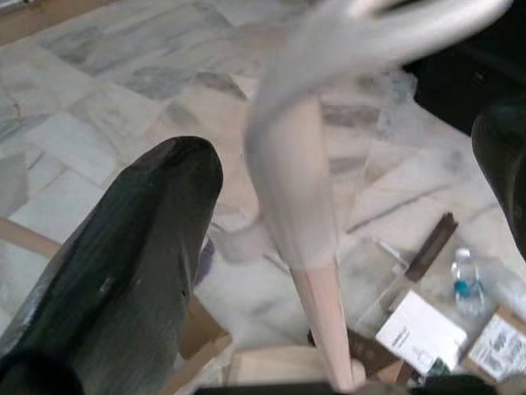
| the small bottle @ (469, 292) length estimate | 124mm. |
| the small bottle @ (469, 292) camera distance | 744mm. |
